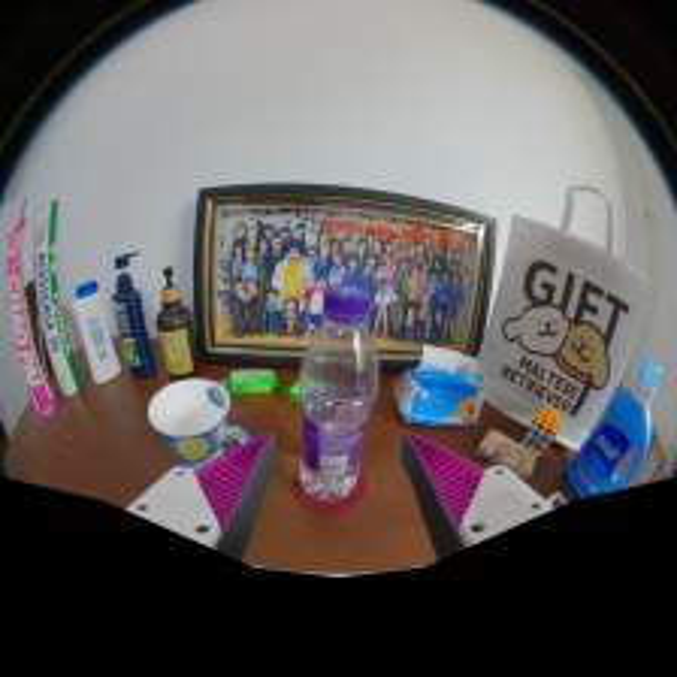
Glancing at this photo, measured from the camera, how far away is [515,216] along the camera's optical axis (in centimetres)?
33.1

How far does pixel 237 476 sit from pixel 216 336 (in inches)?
17.13

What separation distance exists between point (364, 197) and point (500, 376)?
0.41 m

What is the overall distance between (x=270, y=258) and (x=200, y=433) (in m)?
0.34

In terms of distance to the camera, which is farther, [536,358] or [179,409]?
[536,358]

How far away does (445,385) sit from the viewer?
37.3cm

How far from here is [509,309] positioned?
15.18 inches

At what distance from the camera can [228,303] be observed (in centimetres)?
46.7

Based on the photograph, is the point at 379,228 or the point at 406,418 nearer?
the point at 406,418

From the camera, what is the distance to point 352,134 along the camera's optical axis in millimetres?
417

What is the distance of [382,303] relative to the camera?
498 millimetres

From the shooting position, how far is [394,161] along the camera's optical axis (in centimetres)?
44.9

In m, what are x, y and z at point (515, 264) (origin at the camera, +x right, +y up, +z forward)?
(0.294, 0.122, 0.360)

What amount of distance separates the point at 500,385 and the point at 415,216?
357mm

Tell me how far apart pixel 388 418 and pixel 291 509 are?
21.5 cm

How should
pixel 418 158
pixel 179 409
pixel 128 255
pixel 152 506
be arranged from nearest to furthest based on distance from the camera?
1. pixel 152 506
2. pixel 179 409
3. pixel 128 255
4. pixel 418 158

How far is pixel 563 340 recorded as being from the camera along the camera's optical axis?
0.31 meters

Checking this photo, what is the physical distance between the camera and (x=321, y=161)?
43.8 cm

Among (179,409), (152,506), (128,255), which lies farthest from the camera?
(128,255)

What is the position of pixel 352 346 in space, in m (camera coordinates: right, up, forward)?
(0.008, -0.006, 0.184)

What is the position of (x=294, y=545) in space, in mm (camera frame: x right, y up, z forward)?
(-47, -214, 203)

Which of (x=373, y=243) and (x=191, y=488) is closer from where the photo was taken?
(x=191, y=488)

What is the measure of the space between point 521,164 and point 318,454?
0.79 m
